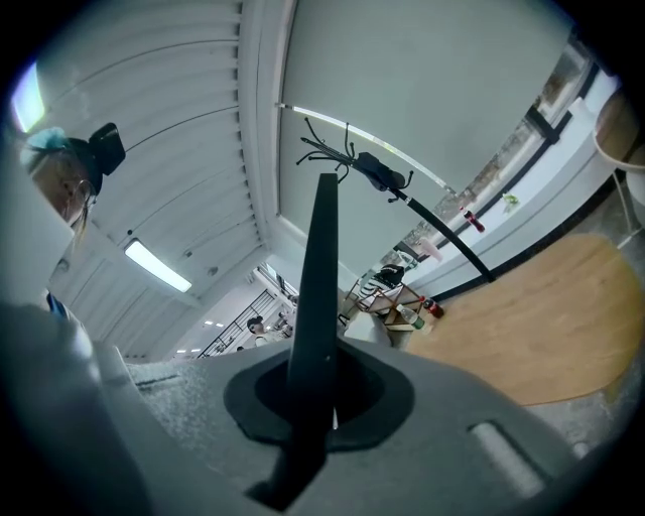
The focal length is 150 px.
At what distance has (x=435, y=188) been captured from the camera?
1.005m

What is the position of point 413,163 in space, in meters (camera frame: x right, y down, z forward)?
(0.726, -0.745, 0.997)

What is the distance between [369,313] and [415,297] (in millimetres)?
619

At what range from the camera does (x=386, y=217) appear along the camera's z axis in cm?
148.6

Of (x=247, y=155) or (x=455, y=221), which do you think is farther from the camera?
(x=247, y=155)

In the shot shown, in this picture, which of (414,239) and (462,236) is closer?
(462,236)

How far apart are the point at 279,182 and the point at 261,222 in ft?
2.980

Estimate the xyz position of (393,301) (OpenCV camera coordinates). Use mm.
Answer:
(686, 436, 1366)

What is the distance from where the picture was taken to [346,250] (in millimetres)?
2220

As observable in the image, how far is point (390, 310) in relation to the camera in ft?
6.648

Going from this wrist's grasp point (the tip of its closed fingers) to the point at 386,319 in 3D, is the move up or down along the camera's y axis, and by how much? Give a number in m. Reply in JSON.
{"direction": "down", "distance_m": 0.831}

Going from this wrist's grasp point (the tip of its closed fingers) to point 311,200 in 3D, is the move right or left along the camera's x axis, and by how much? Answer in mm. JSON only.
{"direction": "left", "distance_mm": 142}

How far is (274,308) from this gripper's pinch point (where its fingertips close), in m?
5.509

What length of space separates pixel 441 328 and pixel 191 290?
137.71 inches

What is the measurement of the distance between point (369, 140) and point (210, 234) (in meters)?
2.465

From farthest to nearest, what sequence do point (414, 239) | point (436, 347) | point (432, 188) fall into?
point (414, 239), point (432, 188), point (436, 347)

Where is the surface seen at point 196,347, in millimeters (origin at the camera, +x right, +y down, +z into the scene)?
(-4911, 3502, 4345)

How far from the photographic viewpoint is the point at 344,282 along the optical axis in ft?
8.359

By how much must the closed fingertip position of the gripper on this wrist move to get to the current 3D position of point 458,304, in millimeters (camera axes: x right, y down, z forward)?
(702, 194, 503)

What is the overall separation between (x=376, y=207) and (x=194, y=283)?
3173 millimetres

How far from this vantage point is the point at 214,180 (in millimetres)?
1606

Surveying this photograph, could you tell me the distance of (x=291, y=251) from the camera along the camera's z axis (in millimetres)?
2905

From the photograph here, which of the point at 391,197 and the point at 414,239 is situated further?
the point at 414,239

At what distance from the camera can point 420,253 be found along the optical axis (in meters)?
1.626

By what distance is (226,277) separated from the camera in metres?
2.918

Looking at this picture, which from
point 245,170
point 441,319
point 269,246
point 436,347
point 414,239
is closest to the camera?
point 436,347

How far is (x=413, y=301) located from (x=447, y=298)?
1.280 ft
